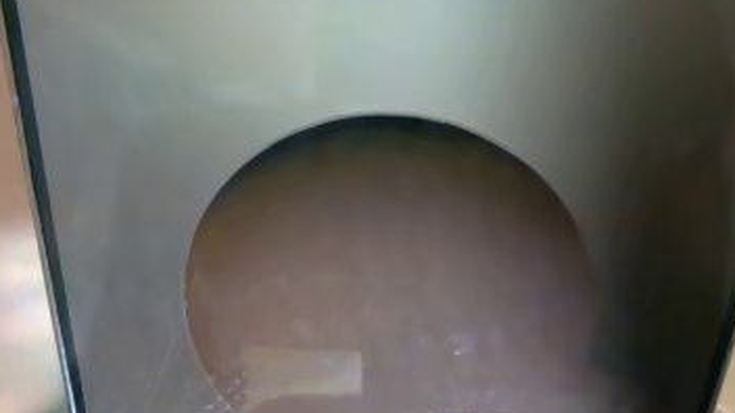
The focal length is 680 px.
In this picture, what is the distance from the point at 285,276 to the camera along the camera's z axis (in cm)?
8.3

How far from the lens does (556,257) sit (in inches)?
3.14

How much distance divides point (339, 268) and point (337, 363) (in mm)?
14

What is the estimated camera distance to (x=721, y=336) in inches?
3.25

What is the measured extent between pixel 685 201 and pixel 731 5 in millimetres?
21

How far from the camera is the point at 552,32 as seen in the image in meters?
0.072

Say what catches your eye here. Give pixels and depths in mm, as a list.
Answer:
- phone [399,184]: 78 mm

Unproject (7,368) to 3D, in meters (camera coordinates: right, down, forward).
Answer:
(-0.210, 0.094, 0.392)

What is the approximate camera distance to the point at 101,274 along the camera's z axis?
83mm

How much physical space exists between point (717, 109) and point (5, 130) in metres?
0.279

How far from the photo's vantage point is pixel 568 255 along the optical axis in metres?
0.080

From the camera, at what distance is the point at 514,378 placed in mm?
86

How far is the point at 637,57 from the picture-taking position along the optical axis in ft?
0.237

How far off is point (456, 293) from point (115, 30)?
0.048 meters

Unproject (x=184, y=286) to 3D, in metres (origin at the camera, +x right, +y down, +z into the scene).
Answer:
(-0.022, 0.010, 0.084)
